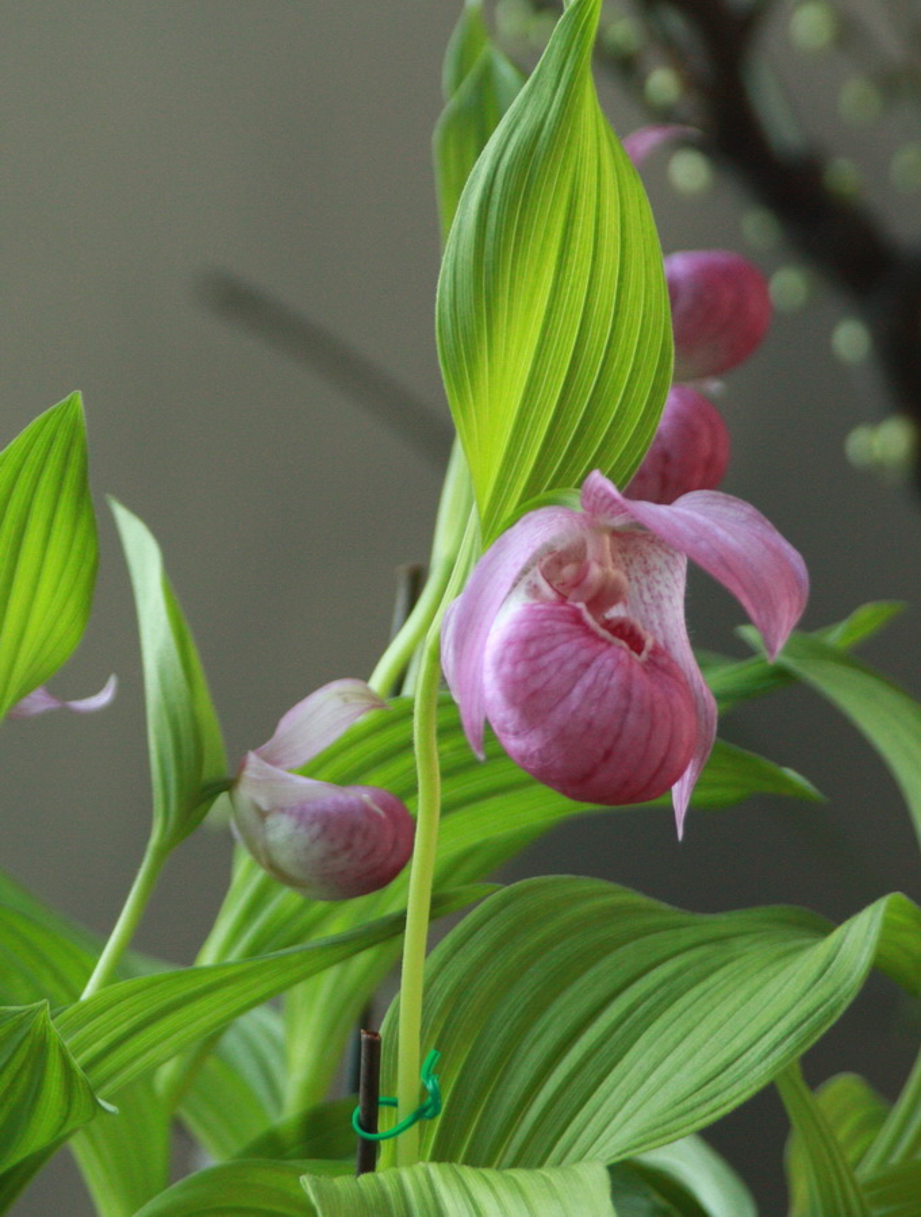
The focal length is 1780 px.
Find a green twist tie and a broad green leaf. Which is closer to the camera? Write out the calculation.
Green twist tie: at (413, 1116), depth ≈ 35.2 cm
Broad green leaf: at (464, 853), depth ≈ 45.9 cm
Comparison: 35.2 < 45.9
Closer to the camera: green twist tie
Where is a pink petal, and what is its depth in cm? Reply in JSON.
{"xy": [671, 632], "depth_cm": 37.1}
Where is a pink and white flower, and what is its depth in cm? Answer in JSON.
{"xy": [610, 637], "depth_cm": 34.9}
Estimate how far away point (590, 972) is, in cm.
37.6
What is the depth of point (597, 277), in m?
0.342
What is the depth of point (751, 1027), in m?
0.343
